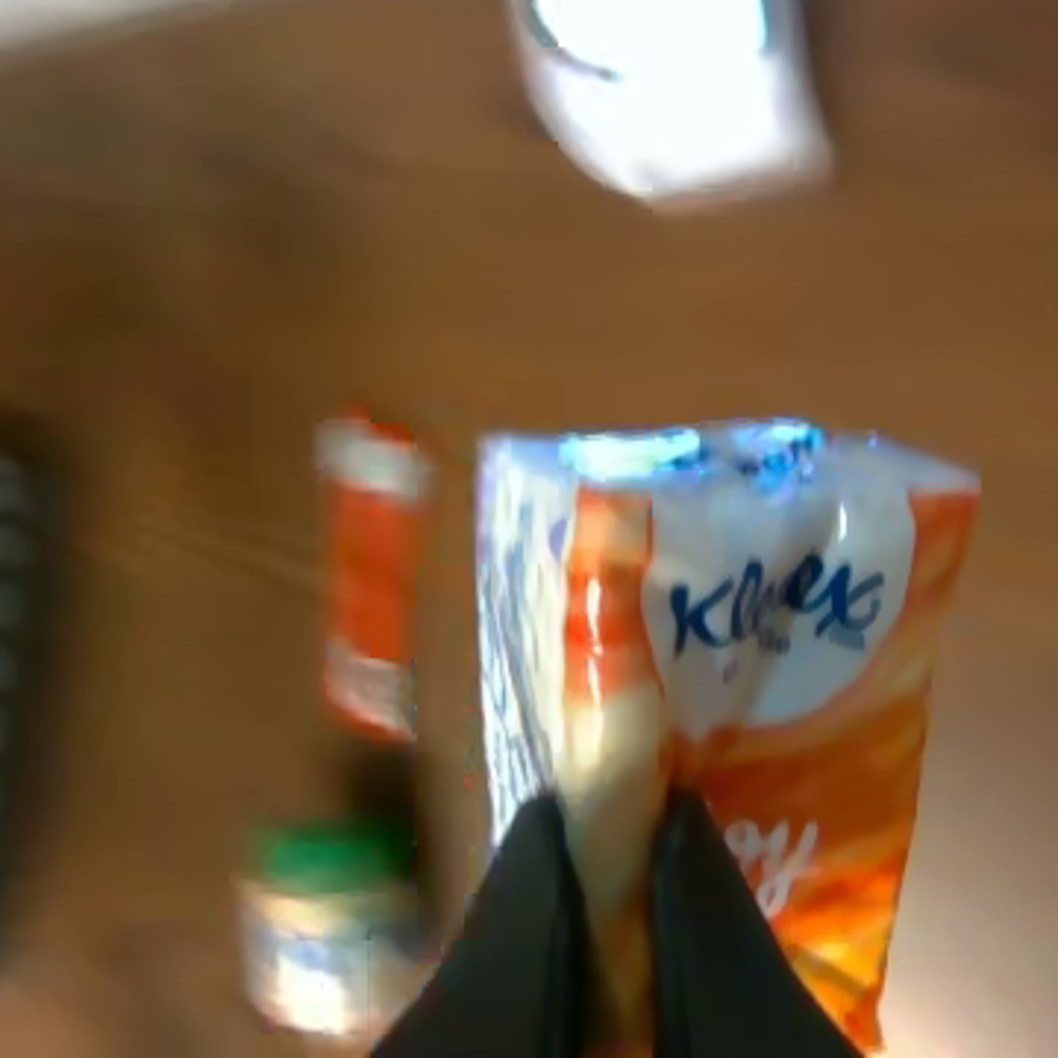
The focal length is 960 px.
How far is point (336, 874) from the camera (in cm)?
41.8
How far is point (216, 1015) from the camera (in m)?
0.51
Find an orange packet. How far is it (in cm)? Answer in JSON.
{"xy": [374, 465], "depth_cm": 47.7}
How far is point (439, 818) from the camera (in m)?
0.46
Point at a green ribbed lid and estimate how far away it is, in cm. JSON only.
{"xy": [327, 856], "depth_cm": 41.9}
